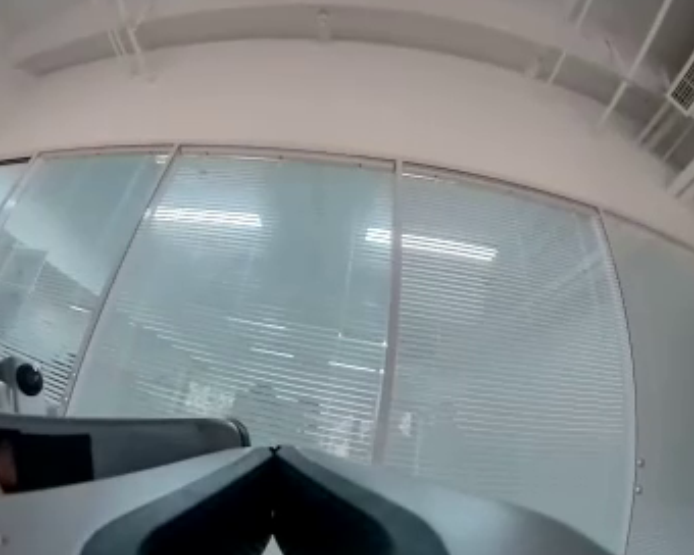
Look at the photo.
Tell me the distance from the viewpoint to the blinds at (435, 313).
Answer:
The camera is 1.139 m from the blinds at (435, 313).
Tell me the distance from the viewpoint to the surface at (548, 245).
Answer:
The camera is 1.354 m from the surface at (548, 245).
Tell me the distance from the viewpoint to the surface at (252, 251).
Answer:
The camera is 1.181 m from the surface at (252, 251).
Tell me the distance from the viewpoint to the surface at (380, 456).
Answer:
The camera is 0.892 m from the surface at (380, 456).
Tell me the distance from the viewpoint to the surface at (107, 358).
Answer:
The camera is 0.907 m from the surface at (107, 358).
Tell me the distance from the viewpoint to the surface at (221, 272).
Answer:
The camera is 1.125 m from the surface at (221, 272).
